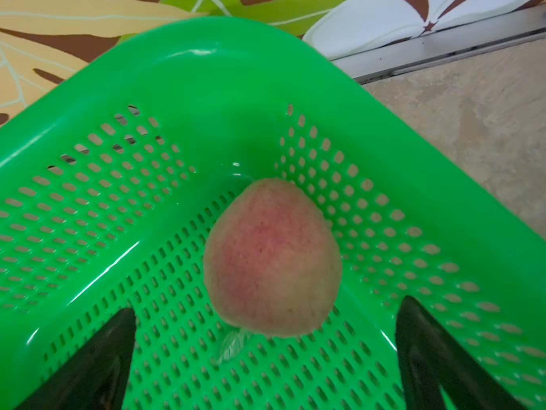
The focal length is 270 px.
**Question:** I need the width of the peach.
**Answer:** I'd estimate 62 mm.

